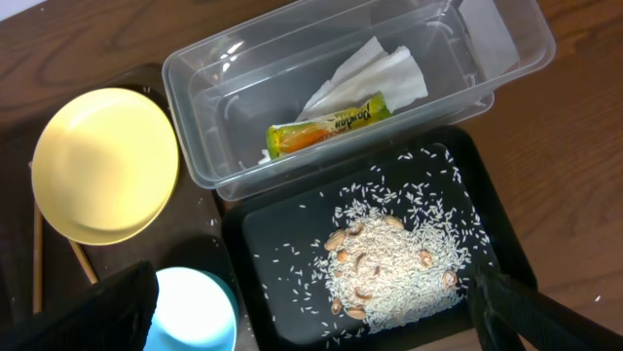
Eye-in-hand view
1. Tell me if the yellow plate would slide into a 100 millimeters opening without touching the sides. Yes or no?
no
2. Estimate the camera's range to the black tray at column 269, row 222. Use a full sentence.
The estimated depth of the black tray at column 269, row 222 from the camera is 355 millimeters.
